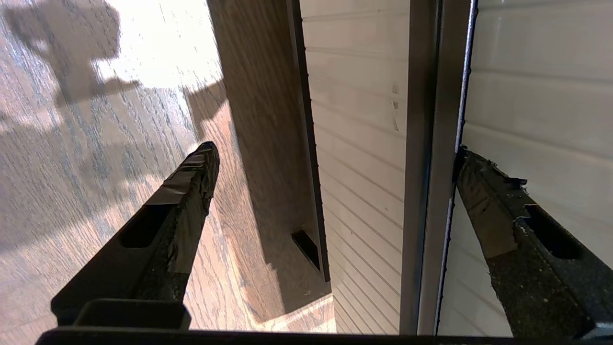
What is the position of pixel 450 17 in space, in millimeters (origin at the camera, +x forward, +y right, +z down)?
(115, 54, -59)

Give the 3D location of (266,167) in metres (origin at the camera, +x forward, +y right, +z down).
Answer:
(0.404, -0.052, -0.009)

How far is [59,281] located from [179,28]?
0.305 meters

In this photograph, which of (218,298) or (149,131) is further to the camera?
(218,298)

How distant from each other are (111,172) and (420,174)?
0.316 metres

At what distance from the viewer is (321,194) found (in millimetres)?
306

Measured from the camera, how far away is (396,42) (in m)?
0.150

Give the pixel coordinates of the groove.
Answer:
(431, 167)

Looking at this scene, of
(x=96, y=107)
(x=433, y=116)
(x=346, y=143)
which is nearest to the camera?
(x=433, y=116)

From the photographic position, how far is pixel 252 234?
432mm

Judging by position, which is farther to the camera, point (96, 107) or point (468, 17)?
point (96, 107)

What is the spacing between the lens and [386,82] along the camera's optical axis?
0.536ft

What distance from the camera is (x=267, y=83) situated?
1.190 feet

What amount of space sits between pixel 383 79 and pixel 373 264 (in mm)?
141

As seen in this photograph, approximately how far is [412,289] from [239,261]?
0.306 metres

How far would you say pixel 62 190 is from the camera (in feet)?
1.020

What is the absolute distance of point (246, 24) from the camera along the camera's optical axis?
1.080 feet

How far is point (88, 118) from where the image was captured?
298mm
